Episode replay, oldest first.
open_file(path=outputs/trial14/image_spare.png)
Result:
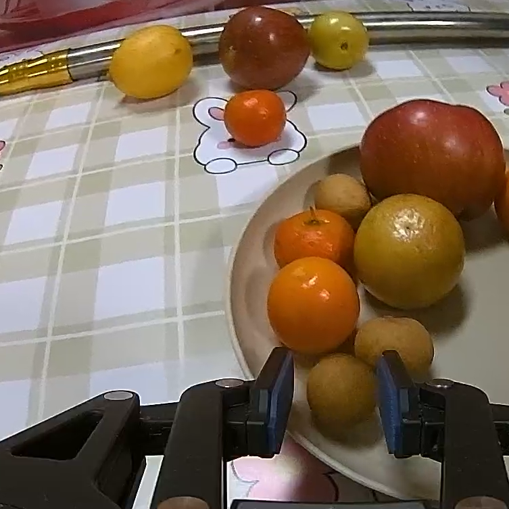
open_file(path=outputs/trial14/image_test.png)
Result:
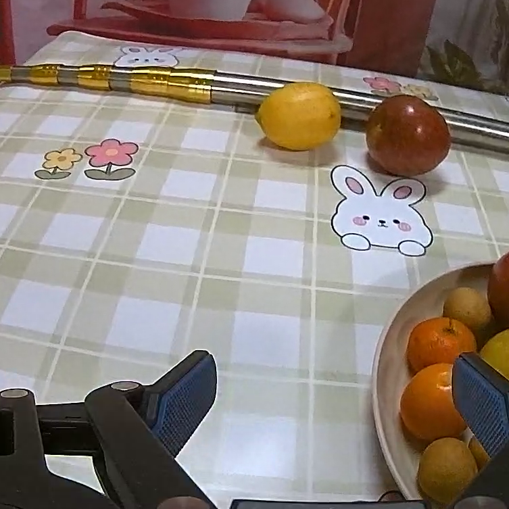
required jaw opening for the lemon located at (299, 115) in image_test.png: 65 mm
